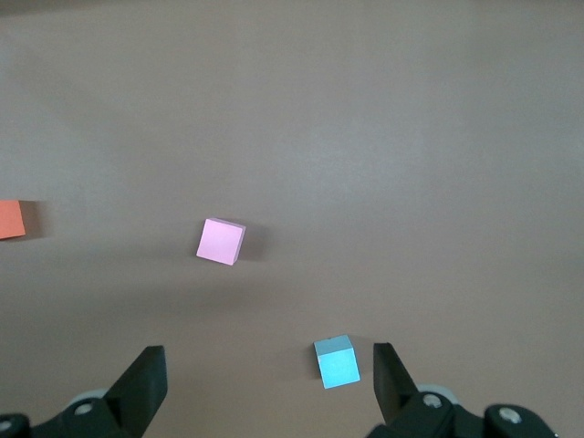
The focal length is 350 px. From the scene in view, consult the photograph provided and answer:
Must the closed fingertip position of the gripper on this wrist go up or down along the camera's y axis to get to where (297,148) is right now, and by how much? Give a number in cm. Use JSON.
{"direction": "up", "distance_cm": 18.5}

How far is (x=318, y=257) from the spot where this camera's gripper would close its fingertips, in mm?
468

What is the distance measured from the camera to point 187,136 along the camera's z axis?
1.989 feet

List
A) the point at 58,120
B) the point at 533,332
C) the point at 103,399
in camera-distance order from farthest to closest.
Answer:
the point at 533,332 → the point at 58,120 → the point at 103,399

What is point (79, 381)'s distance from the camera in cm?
63.3

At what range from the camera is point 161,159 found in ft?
2.00

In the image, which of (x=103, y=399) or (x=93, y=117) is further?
(x=93, y=117)

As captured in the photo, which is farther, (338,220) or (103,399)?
(338,220)

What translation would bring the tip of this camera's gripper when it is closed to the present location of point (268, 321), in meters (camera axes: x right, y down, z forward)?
(-0.035, 0.122, 0.472)

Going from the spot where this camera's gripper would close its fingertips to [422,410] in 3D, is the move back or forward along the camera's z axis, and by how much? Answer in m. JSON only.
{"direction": "back", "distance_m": 0.063}

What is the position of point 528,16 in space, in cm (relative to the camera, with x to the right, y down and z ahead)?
(40.5, -35.2, 60.5)

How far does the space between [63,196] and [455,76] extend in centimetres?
71.4

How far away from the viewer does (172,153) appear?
23.93 inches

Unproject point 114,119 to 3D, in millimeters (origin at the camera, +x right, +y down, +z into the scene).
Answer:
(-308, -172, 601)

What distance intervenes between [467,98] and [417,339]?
0.44m

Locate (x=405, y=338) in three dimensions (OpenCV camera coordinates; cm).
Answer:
(20.4, 21.6, 64.5)

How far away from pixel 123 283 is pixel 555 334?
31.30 inches

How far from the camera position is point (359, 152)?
0.62 m

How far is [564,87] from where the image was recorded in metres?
0.61

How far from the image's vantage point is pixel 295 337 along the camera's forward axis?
2.096 ft

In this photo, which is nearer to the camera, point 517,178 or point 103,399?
point 103,399

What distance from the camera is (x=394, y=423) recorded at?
0.09 m

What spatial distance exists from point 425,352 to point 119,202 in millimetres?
613

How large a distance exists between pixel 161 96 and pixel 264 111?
0.18m

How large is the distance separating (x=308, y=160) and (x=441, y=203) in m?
0.25

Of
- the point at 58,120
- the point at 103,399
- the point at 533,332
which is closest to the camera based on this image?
the point at 103,399

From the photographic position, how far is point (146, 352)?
14.6cm
